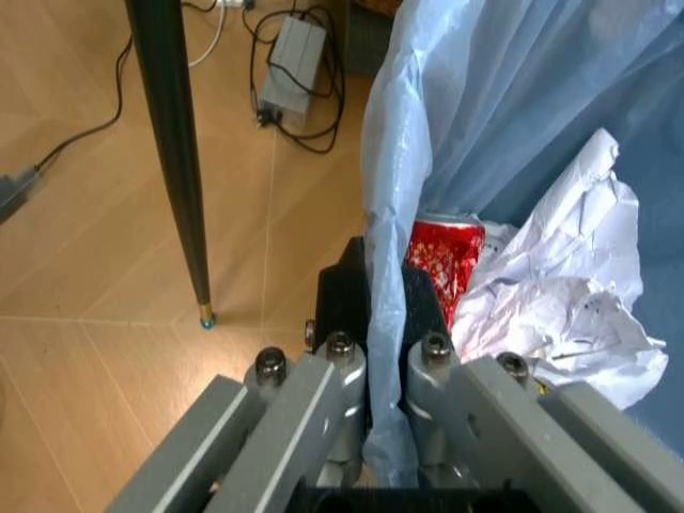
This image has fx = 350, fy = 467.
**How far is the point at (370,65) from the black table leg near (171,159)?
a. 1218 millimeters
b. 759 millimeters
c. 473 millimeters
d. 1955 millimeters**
b. 759 millimeters

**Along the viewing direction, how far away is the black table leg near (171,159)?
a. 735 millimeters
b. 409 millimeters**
b. 409 millimeters

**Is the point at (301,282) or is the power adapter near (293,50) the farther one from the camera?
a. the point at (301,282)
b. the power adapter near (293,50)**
b. the power adapter near (293,50)

